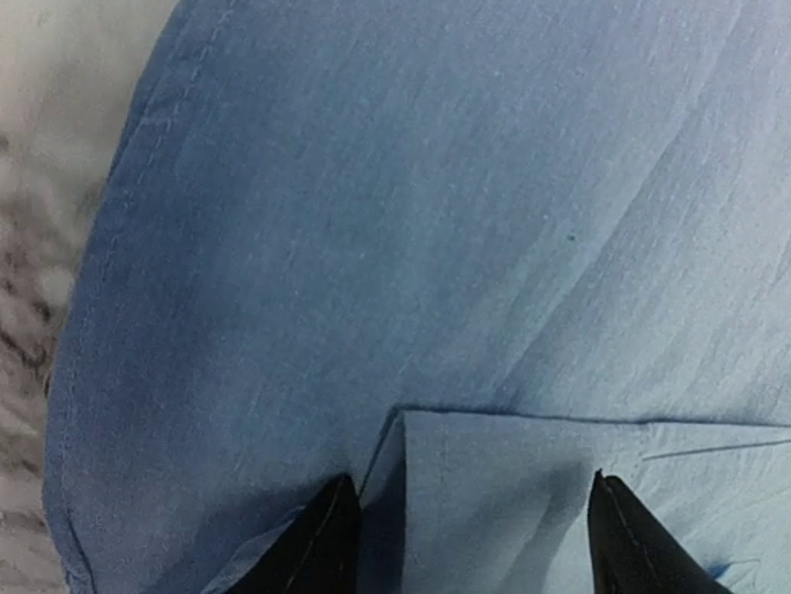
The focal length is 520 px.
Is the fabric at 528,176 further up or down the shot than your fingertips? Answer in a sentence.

In the shot, the fabric at 528,176 appears further up.

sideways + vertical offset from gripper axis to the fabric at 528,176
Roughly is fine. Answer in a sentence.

To face the fabric at 528,176 head-on, the hand should translate 10 mm right and 59 mm up.

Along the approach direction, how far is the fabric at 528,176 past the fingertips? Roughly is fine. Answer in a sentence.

The remaining forward travel before the fingers are even with the fabric at 528,176 is 24 mm.

